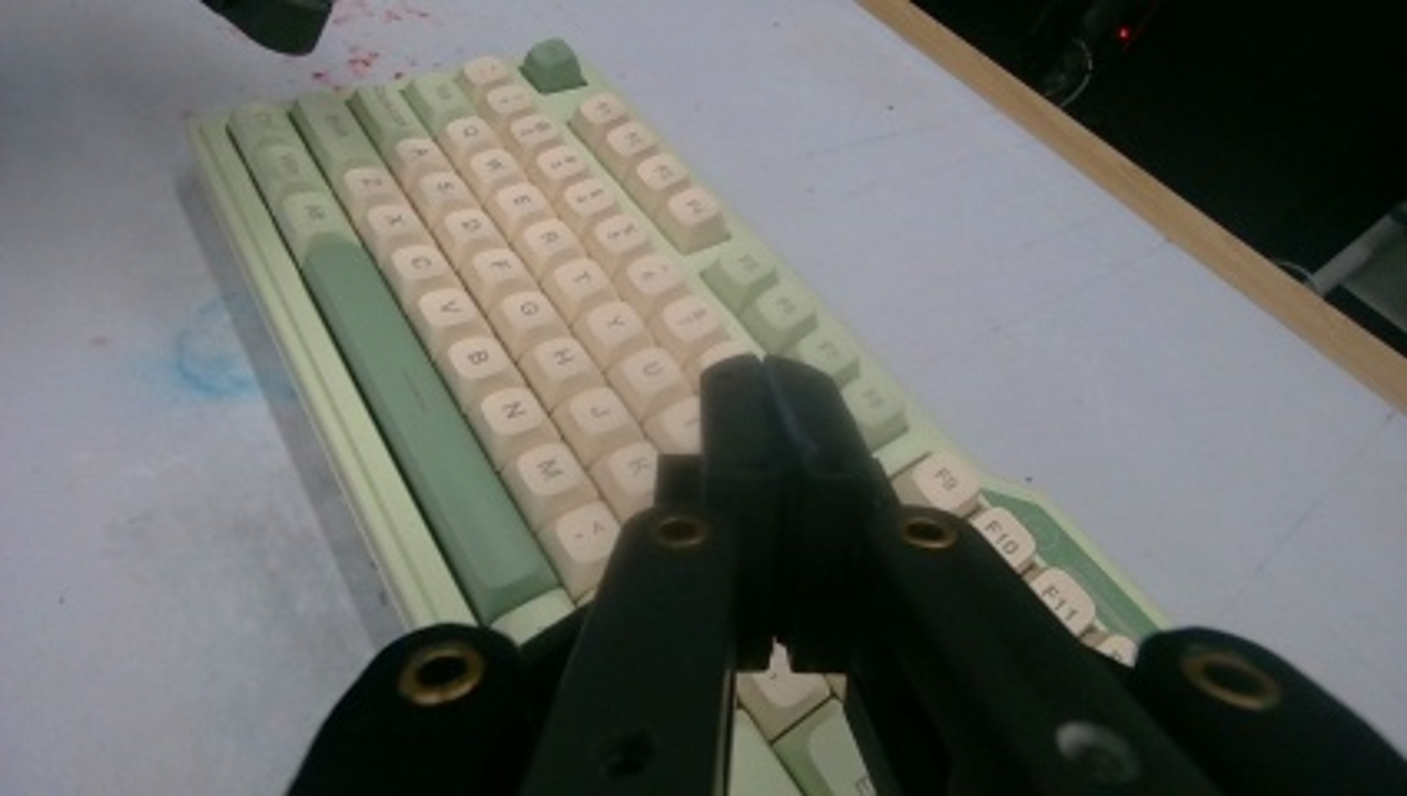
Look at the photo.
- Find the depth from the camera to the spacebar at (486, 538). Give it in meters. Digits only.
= 0.157
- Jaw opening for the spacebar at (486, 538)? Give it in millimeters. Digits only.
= 17
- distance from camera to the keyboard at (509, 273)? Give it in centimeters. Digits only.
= 20.4
